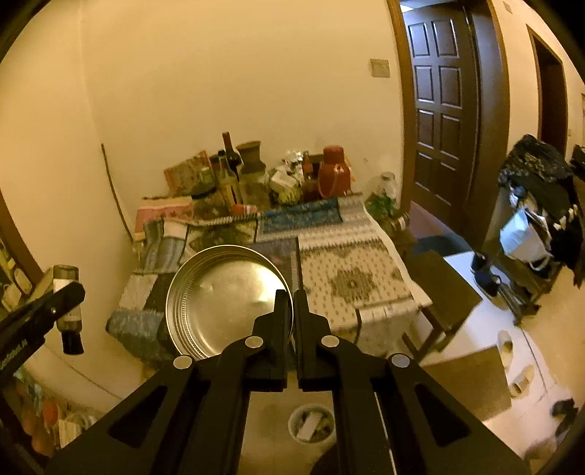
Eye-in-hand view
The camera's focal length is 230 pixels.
Relative to point (369, 234), point (369, 75) is further back by 132 millimeters.
The estimated depth of point (375, 241) from the camera is 559 millimeters.
From the viewpoint of this photo, point (242, 87) is 759 millimeters away.
distance from point (369, 75) to point (242, 87) is roughly 540 millimeters
The depth of point (242, 235) is 687 millimeters.
Looking through the camera, point (218, 67) is about 691 millimeters away.
The camera sees point (343, 210) at a depth of 694 millimeters.
